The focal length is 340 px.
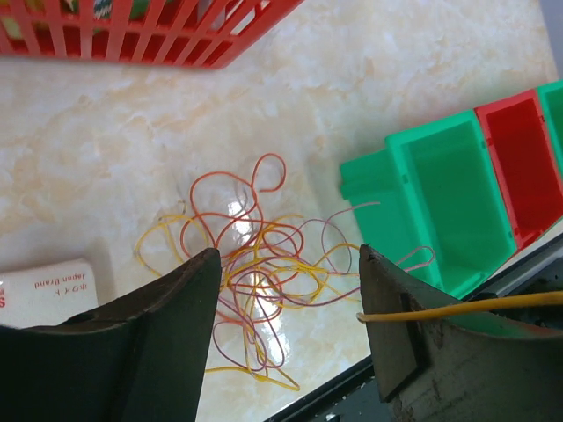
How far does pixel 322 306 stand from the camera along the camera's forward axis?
307mm

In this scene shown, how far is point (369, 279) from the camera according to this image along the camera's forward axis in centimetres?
12.7

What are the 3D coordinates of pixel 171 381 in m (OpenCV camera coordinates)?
(-0.030, 0.045, 0.090)

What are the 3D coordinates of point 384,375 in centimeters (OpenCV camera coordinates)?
(3.1, 5.2, 10.9)

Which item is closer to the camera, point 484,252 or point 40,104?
point 40,104

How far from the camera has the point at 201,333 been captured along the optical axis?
11.8 cm

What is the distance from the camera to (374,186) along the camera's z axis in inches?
11.51

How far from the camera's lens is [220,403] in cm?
25.7

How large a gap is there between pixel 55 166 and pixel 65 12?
9.6 centimetres

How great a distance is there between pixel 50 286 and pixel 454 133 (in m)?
0.344

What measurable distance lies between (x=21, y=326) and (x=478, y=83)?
1.774 feet

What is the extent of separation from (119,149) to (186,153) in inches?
1.84

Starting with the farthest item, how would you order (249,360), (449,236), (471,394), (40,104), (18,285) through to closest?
1. (449,236)
2. (249,360)
3. (40,104)
4. (18,285)
5. (471,394)

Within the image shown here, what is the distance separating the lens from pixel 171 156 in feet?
0.847

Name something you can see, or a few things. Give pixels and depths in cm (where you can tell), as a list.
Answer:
- white card (44, 287): 18.9 cm
- cables (251, 281)

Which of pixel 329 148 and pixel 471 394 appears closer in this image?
pixel 471 394

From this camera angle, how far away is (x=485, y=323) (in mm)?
68

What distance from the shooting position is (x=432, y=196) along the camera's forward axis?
374 millimetres
